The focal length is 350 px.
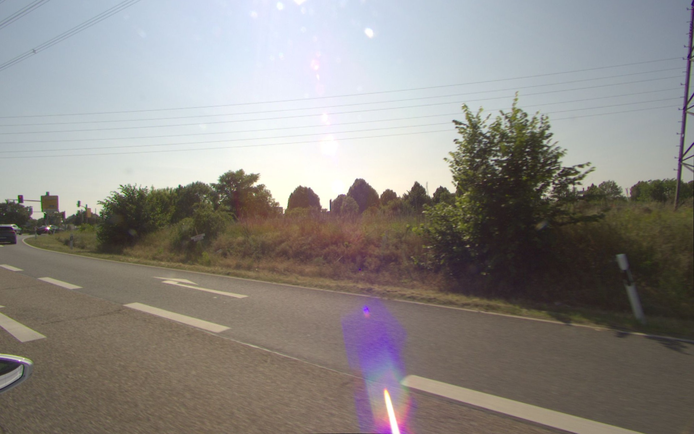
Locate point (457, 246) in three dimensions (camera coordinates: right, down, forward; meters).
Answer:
(2.88, 0.57, 9.24)

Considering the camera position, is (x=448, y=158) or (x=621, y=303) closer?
(x=621, y=303)

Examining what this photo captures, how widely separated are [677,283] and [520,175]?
3.69 m

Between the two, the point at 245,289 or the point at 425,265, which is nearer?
the point at 245,289

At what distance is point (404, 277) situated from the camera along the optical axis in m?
10.1

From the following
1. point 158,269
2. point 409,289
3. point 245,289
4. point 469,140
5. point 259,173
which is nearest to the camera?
point 245,289

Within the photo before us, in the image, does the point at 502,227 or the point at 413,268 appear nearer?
the point at 502,227

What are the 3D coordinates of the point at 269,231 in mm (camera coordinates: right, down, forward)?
(-3745, 358, 16962)

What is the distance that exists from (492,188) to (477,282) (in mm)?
2413

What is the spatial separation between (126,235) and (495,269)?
22379 millimetres

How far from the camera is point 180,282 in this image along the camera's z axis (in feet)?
31.3

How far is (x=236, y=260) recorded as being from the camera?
14429 millimetres

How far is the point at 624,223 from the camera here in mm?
8694

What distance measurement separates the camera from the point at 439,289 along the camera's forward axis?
8.93 metres

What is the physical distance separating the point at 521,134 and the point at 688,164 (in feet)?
61.1

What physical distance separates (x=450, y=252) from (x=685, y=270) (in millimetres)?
4763

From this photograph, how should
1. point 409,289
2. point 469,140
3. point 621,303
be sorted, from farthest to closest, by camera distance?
point 469,140 → point 409,289 → point 621,303

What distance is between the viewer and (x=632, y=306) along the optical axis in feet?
22.0

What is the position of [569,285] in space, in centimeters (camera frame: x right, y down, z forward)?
(495, 133, 792)

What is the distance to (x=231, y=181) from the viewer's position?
59.7 m

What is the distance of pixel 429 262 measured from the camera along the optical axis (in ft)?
33.9

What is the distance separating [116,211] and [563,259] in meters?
25.3

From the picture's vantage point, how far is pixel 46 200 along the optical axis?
205ft
